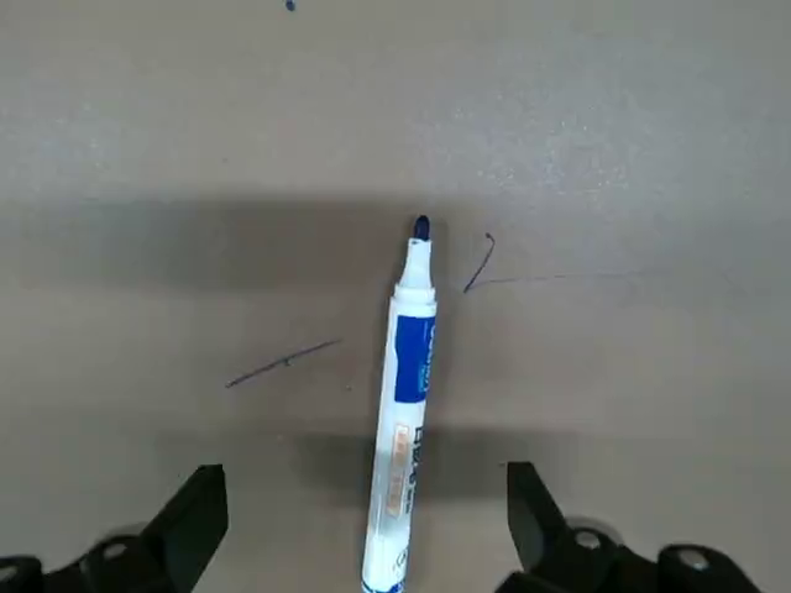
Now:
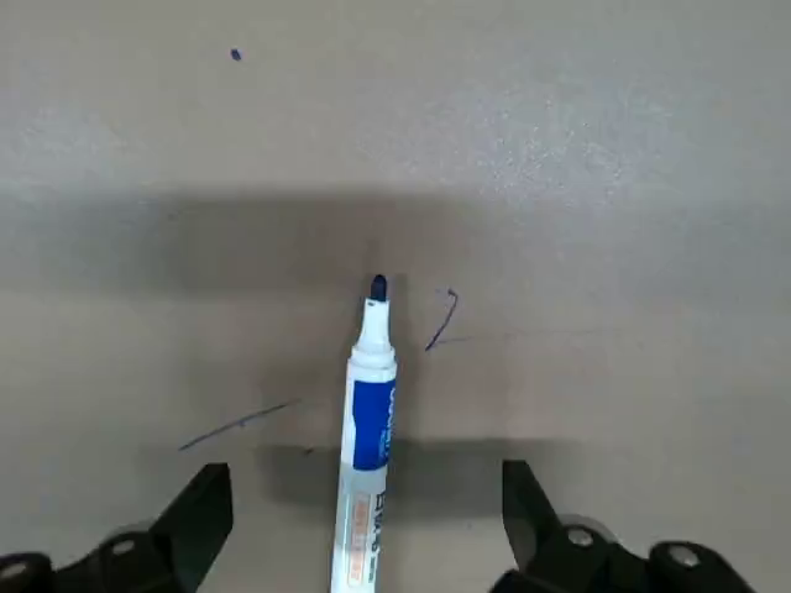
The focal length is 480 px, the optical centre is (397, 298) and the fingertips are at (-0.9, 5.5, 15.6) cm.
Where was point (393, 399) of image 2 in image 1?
[433, 336]
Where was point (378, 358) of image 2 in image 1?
[421, 294]
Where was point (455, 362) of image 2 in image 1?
[491, 304]
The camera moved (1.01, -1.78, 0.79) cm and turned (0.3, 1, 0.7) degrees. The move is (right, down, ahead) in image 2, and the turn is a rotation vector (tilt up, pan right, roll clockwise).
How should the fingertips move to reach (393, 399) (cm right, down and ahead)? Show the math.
In image 1: (433, 336)
Lens distortion: small
Without the rotation = (433, 336) rotated by (-0.3, -1, -0.7) degrees = (425, 338)
Shift in y = 338 - 399 = -61 px
Pixels from centre = 338 - 298 = 40 px
Depth = (focal length · move down - pixels from centre · move ahead) / shift = (480 · (-1.78) - 40 · 0.79) / (-61) = (-854.4 - 31.6) / (-61) = -886 / (-61) = 14.5 cm
Right of the camera = (x - centre x) · depth / focal length = (393 - 397) · 14.5 / 480 = -0.1 cm
Down from the camera = (y - centre y) · depth / focal length = (399 - 298) · 14.5 / 480 = 3.1 cm
Offset = (right, down, depth) - fingertips = (-0.1, 3.1, 14.5) - (-0.9, 5.5, 15.6) = (0.8, -2.4, -1.1) cm
Would closing now pinch that exact spot? no
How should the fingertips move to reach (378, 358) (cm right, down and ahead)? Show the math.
In image 1: (421, 294)
Lens distortion: small
Without the rotation = (421, 294) rotated by (-0.3, -1, -0.7) degrees = (413, 296)
Shift in y = 296 - 358 = -62 px
Pixels from centre = 296 - 298 = -2 px
Depth = (focal length · move down - pixels from centre · move ahead) / shift = (480 · (-1.78) - (-2) · 0.79) / (-62) = (-854.4 - (-1.58)) / (-62) = -852.82 / (-62) = 13.8 cm
Right of the camera = (x - centre x) · depth / focal length = (378 - 397) · 13.8 / 480 = -0.5 cm
Down from the camera = (y - centre y) · depth / focal length = (358 - 298) · 13.8 / 480 = 1.7 cm
Offset = (right, down, depth) - fingertips = (-0.5, 1.7, 13.8) - (-0.9, 5.5, 15.6) = (0.4, -3.8, -1.8) cm
Would closing now pinch that exact spot? no
